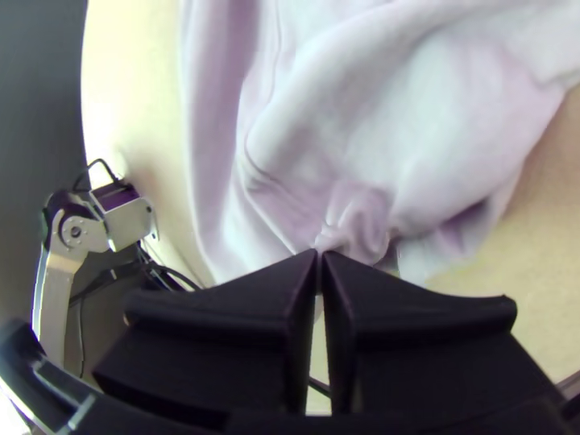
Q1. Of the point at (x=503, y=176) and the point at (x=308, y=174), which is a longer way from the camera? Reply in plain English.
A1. The point at (x=308, y=174), I'd say.

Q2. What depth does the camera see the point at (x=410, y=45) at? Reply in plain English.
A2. Its depth is about 90mm.

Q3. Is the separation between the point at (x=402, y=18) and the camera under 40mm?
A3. No

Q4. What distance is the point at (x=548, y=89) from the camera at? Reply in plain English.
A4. Looks like 63mm.

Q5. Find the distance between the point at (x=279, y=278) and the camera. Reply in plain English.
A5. 71mm, roughly.

